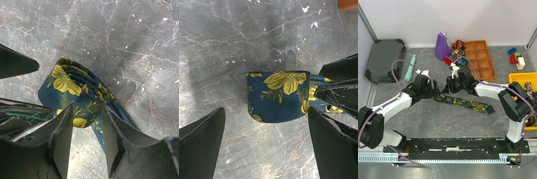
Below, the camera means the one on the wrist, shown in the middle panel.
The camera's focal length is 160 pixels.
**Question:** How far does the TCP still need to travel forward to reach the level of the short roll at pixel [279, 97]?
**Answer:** 0.7 centimeters

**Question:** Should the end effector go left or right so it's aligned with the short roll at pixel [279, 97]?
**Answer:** Right

